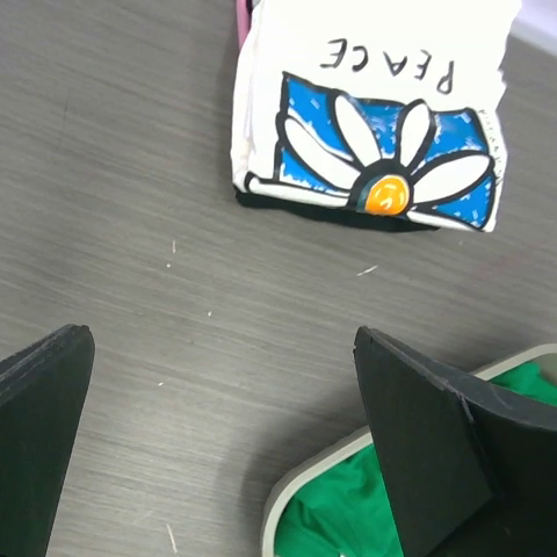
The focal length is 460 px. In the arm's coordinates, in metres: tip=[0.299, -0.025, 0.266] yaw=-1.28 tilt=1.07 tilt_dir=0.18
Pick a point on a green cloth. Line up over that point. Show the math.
Green cloth: pixel (339, 515)
Where the gripper would land: (163, 353)
Error right in the picture ≈ 0.148 m
Error up in the picture ≈ -0.134 m
Picture right, in the arm's axes = (cos(yaw), sin(yaw)) = (cos(-1.28), sin(-1.28)) = (0.287, -0.958)
Picture up, in the arm's axes = (-sin(yaw), cos(yaw)) = (0.958, 0.287)
Move = error right × picture right + error up × picture up = 0.148 × (0.287, -0.958) + (-0.134) × (0.958, 0.287) = (-0.086, -0.180) m
Target = tip + move = (0.299, -0.025) + (-0.086, -0.180) = (0.213, -0.205) m
Length of the move = √((-0.086)² + (-0.180)²) = 0.199 m
Already lined up (within 0.02 m)? 0.199 ≥ 0.02, so no
